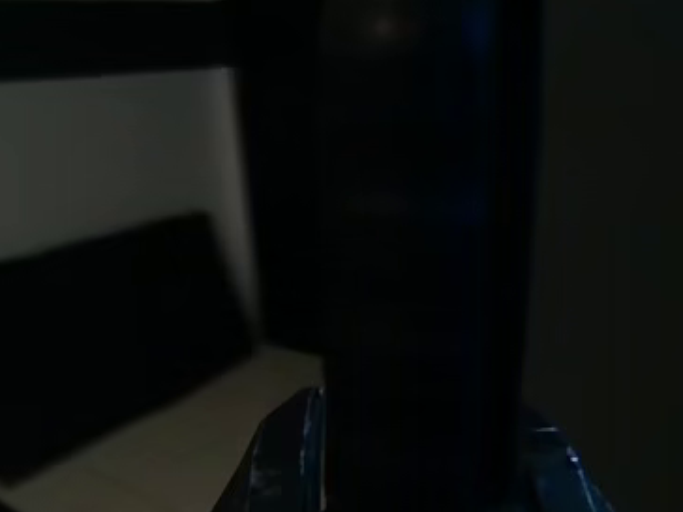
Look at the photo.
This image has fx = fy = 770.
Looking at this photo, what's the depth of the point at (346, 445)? 2.4 inches
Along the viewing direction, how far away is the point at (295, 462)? 3.0 inches
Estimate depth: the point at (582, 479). 2.9 inches
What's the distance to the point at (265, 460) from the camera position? 3.0 inches
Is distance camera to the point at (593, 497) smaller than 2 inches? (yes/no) no
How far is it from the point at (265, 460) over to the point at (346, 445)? 0.7 inches
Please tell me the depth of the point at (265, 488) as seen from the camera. 2.9 inches
